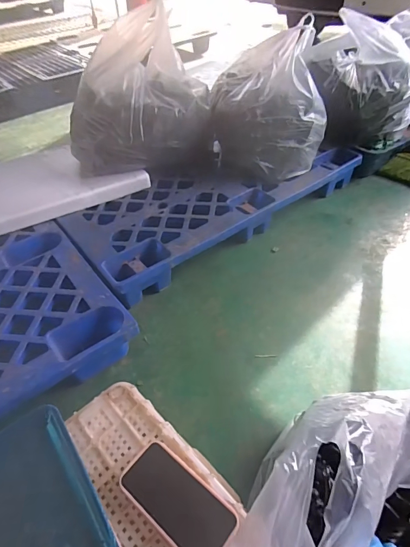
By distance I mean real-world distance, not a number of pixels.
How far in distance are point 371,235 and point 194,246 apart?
704 mm

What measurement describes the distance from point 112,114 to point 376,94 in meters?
1.04

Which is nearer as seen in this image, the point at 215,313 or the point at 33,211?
the point at 215,313

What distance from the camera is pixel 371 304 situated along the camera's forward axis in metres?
1.15

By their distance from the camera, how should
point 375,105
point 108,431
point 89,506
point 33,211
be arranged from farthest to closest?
point 375,105 → point 33,211 → point 108,431 → point 89,506

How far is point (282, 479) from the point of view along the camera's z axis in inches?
17.06

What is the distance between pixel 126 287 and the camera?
3.551 feet

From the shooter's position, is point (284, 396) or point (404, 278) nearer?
point (284, 396)

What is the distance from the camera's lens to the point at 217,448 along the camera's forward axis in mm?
841

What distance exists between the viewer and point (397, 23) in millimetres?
1657

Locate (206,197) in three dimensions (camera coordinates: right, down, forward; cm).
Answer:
(0.5, -28.4, 136.2)

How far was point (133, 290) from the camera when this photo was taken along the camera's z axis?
3.651 feet

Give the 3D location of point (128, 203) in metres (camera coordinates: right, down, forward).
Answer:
(-0.288, -0.262, 1.363)

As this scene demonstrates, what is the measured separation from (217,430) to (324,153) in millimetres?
1245

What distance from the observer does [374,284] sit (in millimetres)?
1215

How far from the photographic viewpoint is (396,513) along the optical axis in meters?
0.65

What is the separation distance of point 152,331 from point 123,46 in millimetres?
991

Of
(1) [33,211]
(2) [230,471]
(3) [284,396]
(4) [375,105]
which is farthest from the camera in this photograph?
(4) [375,105]

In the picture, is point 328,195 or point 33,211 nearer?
point 33,211

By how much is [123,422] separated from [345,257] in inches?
38.82

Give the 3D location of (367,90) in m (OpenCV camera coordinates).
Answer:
(0.659, -0.740, 1.468)

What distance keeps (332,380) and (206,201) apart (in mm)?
746

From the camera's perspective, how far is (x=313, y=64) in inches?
59.23
